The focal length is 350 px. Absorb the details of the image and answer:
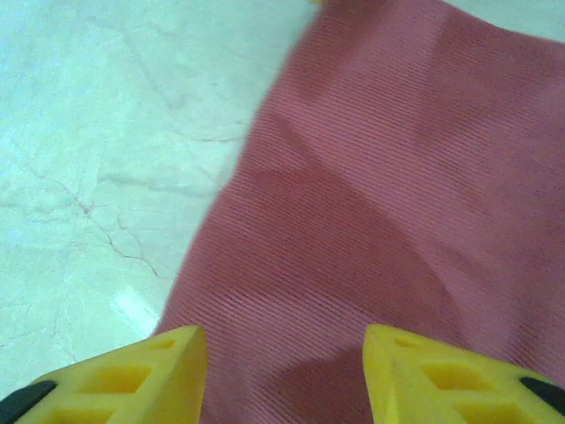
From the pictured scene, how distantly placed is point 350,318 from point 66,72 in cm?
19.9

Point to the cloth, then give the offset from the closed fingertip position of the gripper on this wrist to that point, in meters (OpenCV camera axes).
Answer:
(397, 177), offset (0.044, -0.049, 0.039)

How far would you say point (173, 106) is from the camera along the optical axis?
17.7 cm

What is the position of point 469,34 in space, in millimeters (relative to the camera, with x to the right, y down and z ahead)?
(78, -73, 140)

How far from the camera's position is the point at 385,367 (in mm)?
74

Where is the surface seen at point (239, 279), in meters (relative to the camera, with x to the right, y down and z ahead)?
(-0.014, 0.024, 0.127)

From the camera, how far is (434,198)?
12.9 centimetres

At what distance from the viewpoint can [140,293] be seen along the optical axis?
16.0 centimetres

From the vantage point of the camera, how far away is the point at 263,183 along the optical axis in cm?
14.0

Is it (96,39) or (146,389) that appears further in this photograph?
(96,39)

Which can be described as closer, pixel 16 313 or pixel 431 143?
pixel 431 143

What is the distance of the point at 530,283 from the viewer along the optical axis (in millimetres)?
118

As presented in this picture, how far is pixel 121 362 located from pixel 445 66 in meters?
0.149

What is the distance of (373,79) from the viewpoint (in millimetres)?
139

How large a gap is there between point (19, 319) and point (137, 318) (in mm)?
63

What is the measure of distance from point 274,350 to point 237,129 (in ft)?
0.336

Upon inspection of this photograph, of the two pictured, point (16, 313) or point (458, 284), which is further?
point (16, 313)

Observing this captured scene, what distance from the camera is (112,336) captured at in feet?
0.519
